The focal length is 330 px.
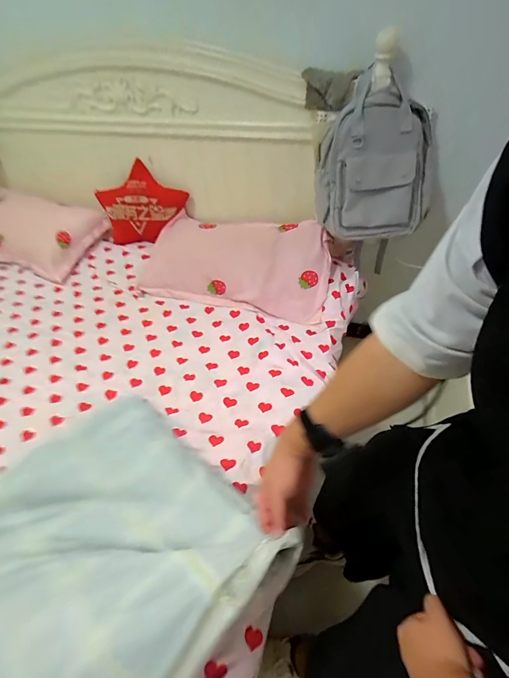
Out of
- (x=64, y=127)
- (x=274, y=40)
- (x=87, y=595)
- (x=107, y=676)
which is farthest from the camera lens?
(x=64, y=127)

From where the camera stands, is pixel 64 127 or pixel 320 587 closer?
pixel 320 587

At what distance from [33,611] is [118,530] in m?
0.165

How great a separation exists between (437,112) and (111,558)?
1420mm

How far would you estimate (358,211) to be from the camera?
1087 millimetres

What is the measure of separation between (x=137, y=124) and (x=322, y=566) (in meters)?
1.708

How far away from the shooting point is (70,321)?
1227 millimetres

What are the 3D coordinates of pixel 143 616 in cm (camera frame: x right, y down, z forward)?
(-15.7, 39.3, 47.1)

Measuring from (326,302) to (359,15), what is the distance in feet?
2.815

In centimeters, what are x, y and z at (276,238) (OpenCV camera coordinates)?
(8.4, -39.3, 130.0)

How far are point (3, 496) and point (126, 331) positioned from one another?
0.583 metres

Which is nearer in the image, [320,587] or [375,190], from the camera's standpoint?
[320,587]

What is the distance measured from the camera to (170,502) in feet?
2.100

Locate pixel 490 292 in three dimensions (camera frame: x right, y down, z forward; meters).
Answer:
(0.223, -0.044, 0.316)

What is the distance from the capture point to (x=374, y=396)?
0.471 meters

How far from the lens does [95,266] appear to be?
1470 mm

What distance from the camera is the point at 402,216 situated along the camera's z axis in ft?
3.586

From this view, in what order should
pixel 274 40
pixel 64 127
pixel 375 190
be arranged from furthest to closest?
pixel 64 127
pixel 375 190
pixel 274 40

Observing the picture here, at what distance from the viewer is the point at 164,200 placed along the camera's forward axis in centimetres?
144.9

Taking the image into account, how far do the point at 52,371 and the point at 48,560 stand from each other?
0.579 m

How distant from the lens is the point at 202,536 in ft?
1.796

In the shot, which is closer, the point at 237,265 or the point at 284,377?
the point at 284,377

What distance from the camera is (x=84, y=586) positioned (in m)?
0.572
